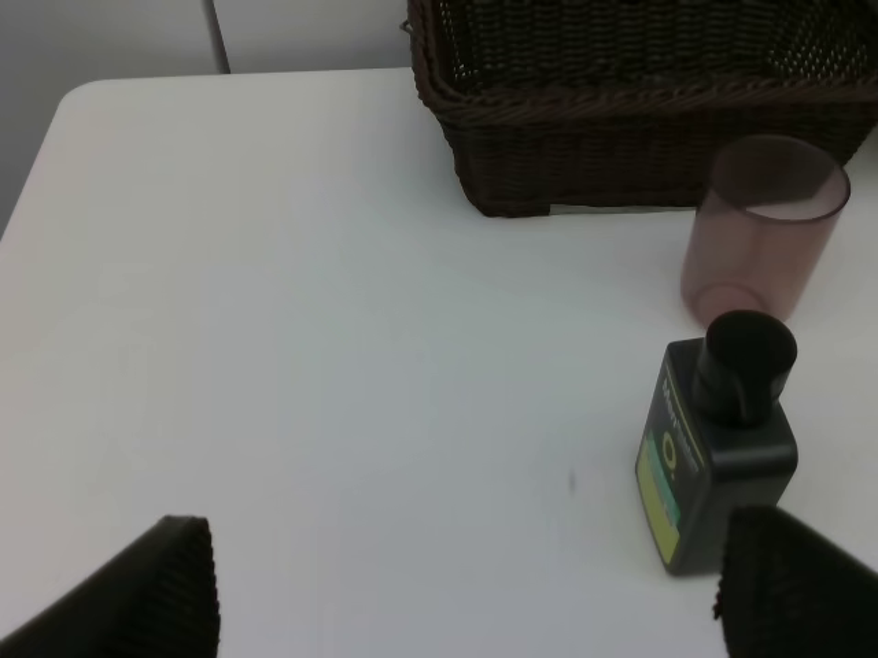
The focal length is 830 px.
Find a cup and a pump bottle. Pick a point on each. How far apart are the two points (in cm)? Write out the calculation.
Cup: at (762, 226), depth: about 40.9 cm
Pump bottle: at (716, 459), depth: about 31.4 cm
Gap across the image: about 11.2 cm
Depth gap = 40.9 - 31.4 = 9.5 cm
Straight-line distance = sqrt(gap across the image^2 + depth gap^2) = sqrt(11.2^2 + 9.5^2) = 14.7 cm
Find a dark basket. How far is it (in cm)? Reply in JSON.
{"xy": [618, 111], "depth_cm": 46.0}
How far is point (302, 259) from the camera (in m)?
0.53
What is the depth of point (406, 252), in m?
0.53
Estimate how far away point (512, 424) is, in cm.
44.3
